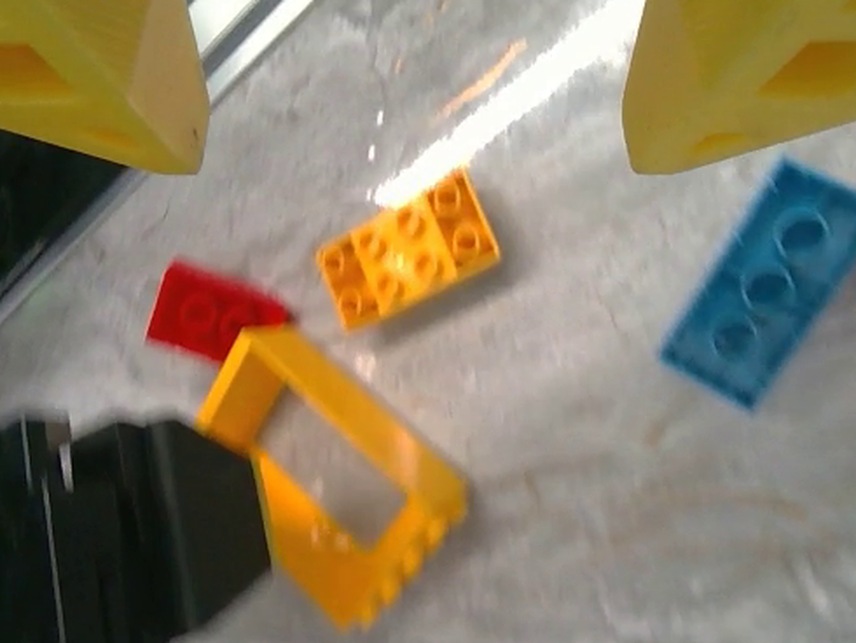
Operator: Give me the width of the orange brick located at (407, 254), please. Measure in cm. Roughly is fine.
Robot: Around 3 centimeters
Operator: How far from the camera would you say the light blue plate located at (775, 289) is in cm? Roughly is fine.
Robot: Around 19 centimeters
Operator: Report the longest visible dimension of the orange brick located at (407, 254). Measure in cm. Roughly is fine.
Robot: Around 6 centimeters
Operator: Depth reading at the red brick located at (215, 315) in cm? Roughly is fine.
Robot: Around 27 centimeters
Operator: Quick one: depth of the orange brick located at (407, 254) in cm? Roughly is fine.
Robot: Around 23 centimeters
